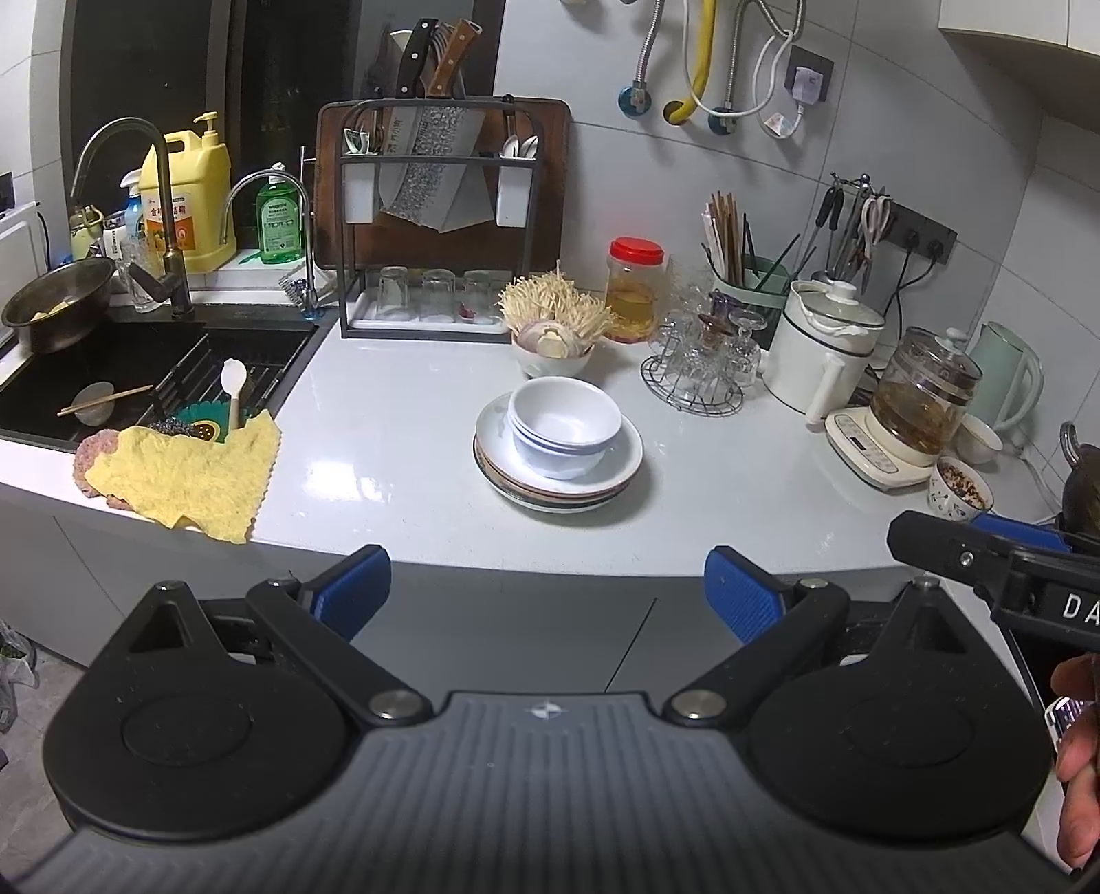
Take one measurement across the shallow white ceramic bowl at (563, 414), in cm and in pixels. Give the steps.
True size ≈ 12.2 cm
Opposite edges: (509, 400), (619, 427)
Size in pixels = √((619 − 509)² + (427 − 400)²) = 113 px
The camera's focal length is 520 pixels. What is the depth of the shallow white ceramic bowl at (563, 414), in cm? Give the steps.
Depth = focal length × true size / size in pixels = 520 × 12.2 / 113 = 56.1 cm
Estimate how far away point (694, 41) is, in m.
0.638
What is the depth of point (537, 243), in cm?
80.6
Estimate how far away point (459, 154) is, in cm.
63.2
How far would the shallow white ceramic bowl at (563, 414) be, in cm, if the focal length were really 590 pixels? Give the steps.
Depth = focal length × true size / size in pixels = 590 × 12.2 / 113 = 63.7 cm
